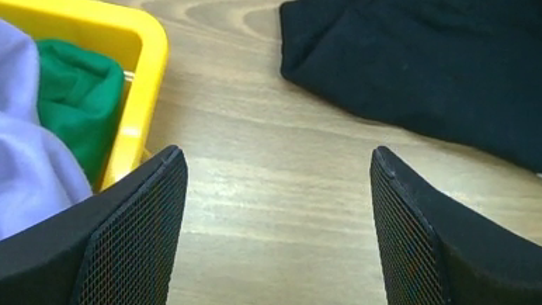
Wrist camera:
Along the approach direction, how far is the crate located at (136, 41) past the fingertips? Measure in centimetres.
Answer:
11.4 centimetres in the pointing direction.
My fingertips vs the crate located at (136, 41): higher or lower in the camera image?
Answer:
In the camera image, the fingertips appear lower than the crate located at (136, 41).
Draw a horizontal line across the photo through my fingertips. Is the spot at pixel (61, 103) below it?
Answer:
No.
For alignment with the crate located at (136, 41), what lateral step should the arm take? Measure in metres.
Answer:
Roughly 0.074 metres left.
